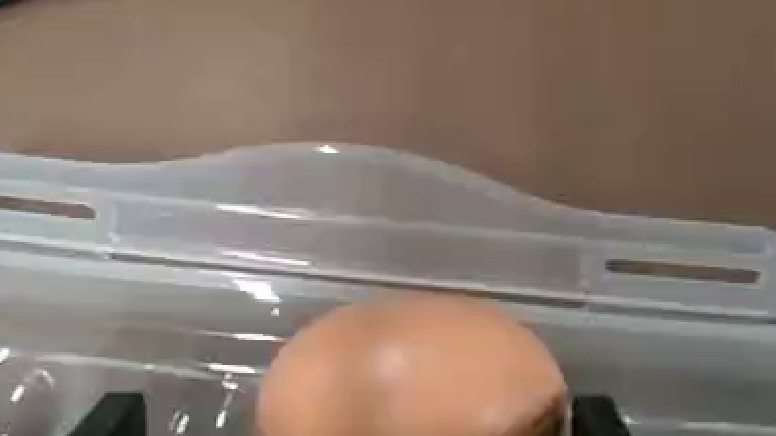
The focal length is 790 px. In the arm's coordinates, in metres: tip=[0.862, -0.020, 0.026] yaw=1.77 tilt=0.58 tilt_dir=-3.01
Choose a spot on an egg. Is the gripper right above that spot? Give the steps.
Egg: at (410, 410)
Going straight down, the gripper lands at: (362, 412)
Offset right in the image: about 0.008 m
Offset up in the image: about -0.004 m
Image right, in the arm's axes = (cos(yaw), sin(yaw)) = (cos(1.77), sin(1.77)) = (-0.198, 0.980)
Image up, in the arm's axes = (-sin(yaw), cos(yaw)) = (-0.980, -0.198)
Move = offset right * image right + offset up * image up = 0.008 * (-0.198, 0.980) + (-0.004) * (-0.980, -0.198) = (0.002, 0.009) m
Goal = tip + move = (0.862, -0.020) + (0.002, 0.009) = (0.864, -0.011) m
Length of the move = sqrt(0.002^2 + 0.009^2) = 0.009 m
Lined up (within 0.02 m)? 0.009 < 0.02, so yes
